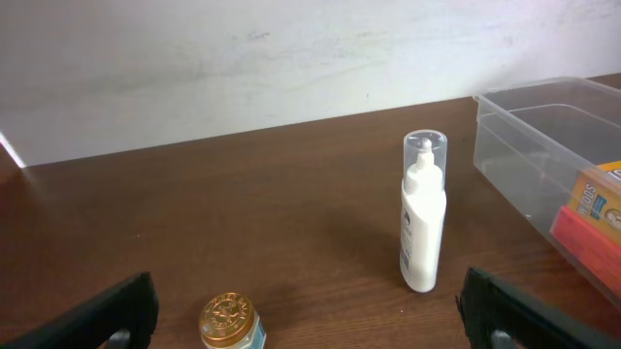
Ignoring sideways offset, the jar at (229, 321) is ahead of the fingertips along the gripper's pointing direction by 3.2 inches.
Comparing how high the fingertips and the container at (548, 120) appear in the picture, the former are lower.
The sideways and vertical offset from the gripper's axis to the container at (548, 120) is 12.1 inches to the right and 1.6 inches down.
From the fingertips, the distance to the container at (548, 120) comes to 17.7 inches.
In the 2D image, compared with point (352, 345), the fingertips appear higher.
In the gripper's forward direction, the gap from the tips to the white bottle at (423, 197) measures 4.9 inches.
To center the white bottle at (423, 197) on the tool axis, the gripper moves 3.2 inches to the right and 1.6 inches down.
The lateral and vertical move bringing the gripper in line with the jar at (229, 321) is 2.2 inches to the left and 4.6 inches down.
